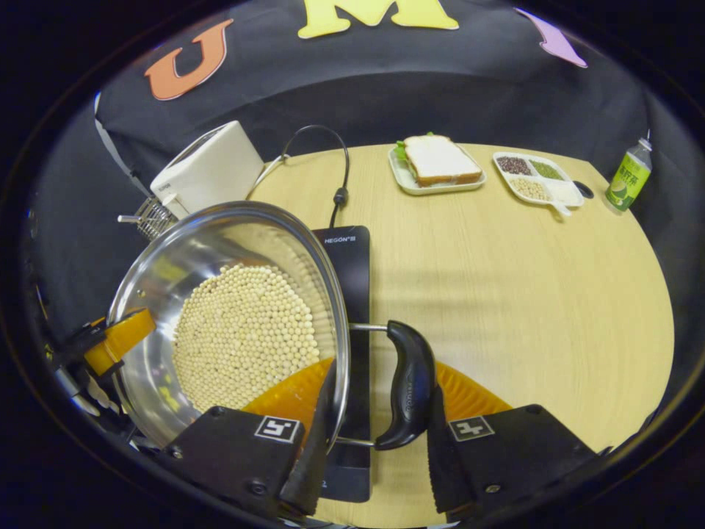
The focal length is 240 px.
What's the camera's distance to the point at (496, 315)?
The camera is 21.7 cm from the point at (496, 315).
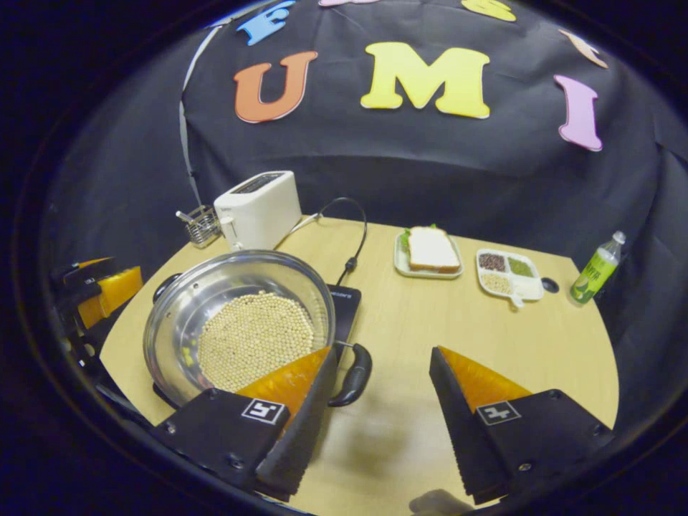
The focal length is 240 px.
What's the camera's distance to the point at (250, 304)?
The camera is 30.9 cm from the point at (250, 304).
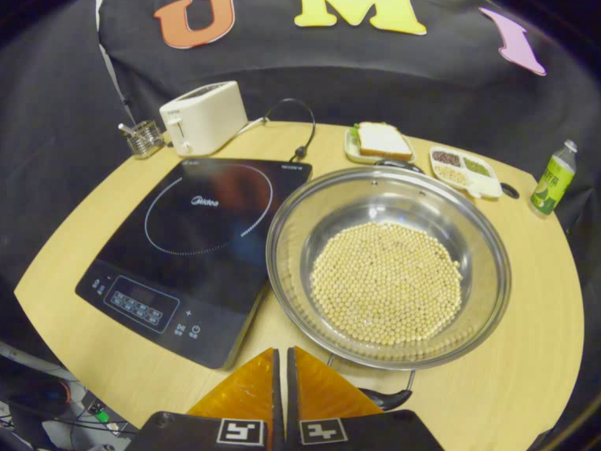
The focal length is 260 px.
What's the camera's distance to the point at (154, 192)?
The camera is 36.7 cm from the point at (154, 192).
